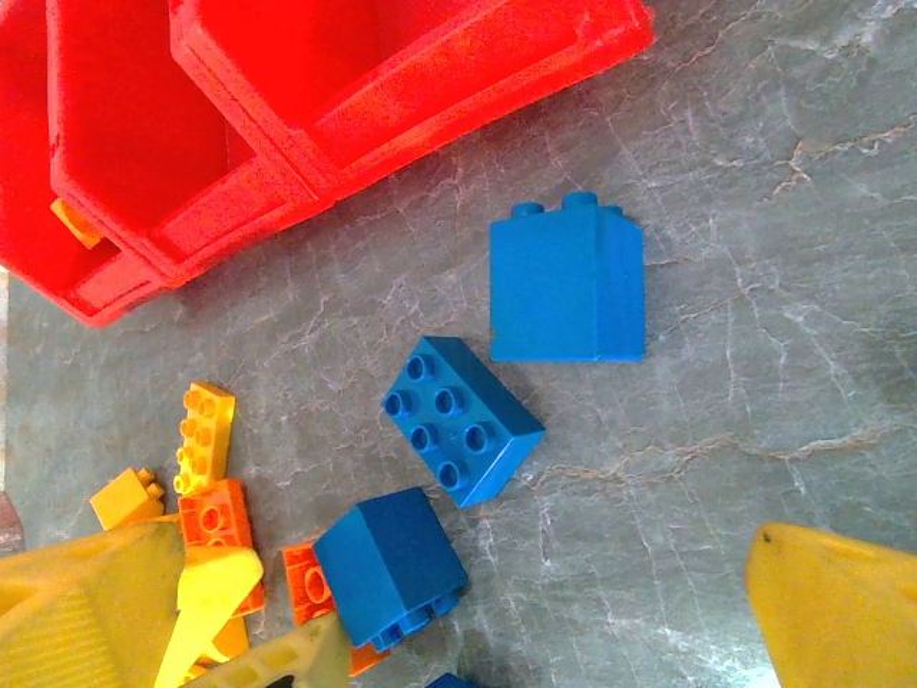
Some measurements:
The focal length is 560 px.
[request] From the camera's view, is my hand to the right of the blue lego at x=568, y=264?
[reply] no
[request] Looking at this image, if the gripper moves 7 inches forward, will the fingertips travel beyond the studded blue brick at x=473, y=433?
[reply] yes
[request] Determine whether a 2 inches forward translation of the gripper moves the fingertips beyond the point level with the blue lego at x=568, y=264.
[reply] no
